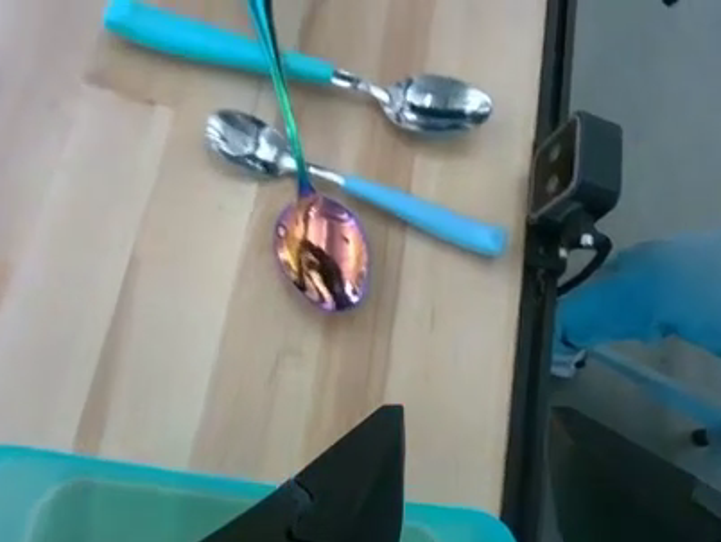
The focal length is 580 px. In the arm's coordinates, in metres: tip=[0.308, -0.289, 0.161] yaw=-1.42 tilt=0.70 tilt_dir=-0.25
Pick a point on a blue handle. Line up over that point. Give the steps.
Blue handle: pixel (438, 221)
Where the gripper would land: (335, 469)
Offset right in the picture ~ 0.044 m
Offset up in the picture ~ 0.121 m
Picture right, in the arm's axes = (cos(yaw), sin(yaw)) = (cos(-1.42), sin(-1.42)) = (0.150, -0.989)
Picture up, in the arm's axes = (-sin(yaw), cos(yaw)) = (0.989, 0.150)
Move = offset right * picture right + offset up * picture up = 0.044 * (0.150, -0.989) + 0.121 * (0.989, 0.150) = (0.126, -0.025) m
Goal = tip + move = (0.308, -0.289) + (0.126, -0.025) = (0.434, -0.314) m
Distance to move = sqrt(0.126**2 + (-0.025)**2) = 0.128 m
Lined up to begin with (within 0.02 m)? 0.128 >= 0.02, so no
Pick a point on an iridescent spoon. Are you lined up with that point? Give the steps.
Iridescent spoon: pixel (321, 248)
Where the gripper would land: (335, 469)
Offset right in the picture ~ -0.014 m
Offset up in the picture ~ 0.097 m
Picture right, in the arm's axes = (cos(yaw), sin(yaw)) = (cos(-1.42), sin(-1.42)) = (0.150, -0.989)
Picture up, in the arm's axes = (-sin(yaw), cos(yaw)) = (0.989, 0.150)
Move = offset right * picture right + offset up * picture up = -0.014 * (0.150, -0.989) + 0.097 * (0.989, 0.150) = (0.094, 0.028) m
Goal = tip + move = (0.308, -0.289) + (0.094, 0.028) = (0.402, -0.261) m
Distance to move = sqrt(0.094**2 + 0.028**2) = 0.098 m
Lined up (within 0.02 m)? 0.098 >= 0.02, so no
